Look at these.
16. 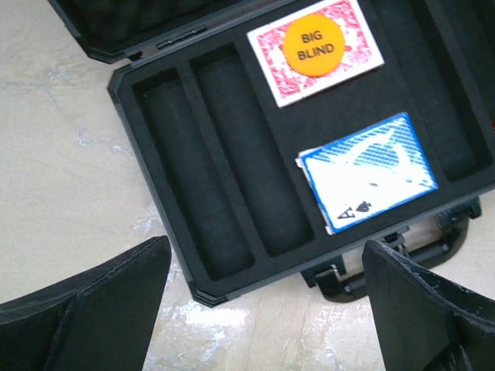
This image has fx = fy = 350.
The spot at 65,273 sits 14.1 in from the camera.
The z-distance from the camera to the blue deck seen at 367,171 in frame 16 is 10.5 in.
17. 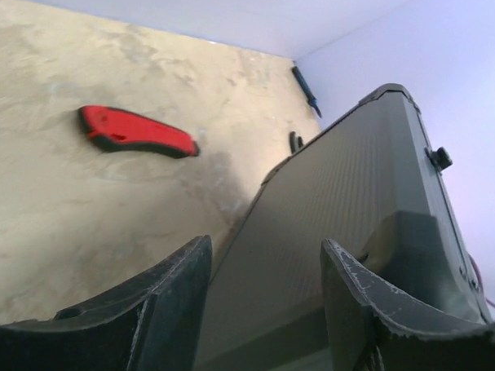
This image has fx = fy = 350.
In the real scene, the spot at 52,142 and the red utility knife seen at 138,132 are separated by 2.9 in, point to point.
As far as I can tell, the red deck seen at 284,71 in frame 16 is 11.0 in from the camera.
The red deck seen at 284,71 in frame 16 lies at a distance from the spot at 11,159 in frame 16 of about 11.0 in.
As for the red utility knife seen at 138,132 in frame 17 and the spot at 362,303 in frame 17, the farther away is the red utility knife seen at 138,132 in frame 17.
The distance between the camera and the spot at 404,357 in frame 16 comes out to 3.7 in.
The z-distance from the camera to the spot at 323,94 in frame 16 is 10.8 in.
